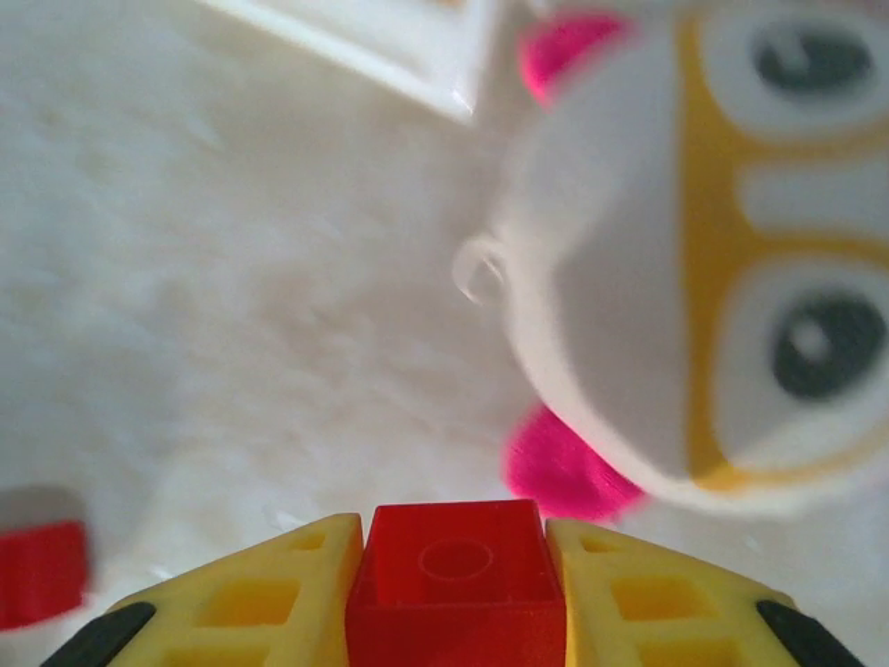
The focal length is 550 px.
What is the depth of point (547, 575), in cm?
8.3
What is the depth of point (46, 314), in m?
0.213
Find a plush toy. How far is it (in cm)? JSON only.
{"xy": [686, 239], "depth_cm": 10.0}
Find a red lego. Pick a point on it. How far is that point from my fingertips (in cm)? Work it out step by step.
Where the fingertips would meet: pixel (448, 545), depth ≈ 9.3 cm
Red lego: pixel (45, 563), depth ≈ 18.9 cm
Forward = object depth - fingertip depth = 18.9 - 9.3 = 9.6 cm
Right of the fingertips ≈ -14.1 cm
Down from the fingertips ≈ 4.3 cm
Straight-line distance = √(forward² + right² + down²) = √(9.6² + (-14.1)² + 4.3²) = 17.6 cm
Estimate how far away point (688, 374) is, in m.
0.105
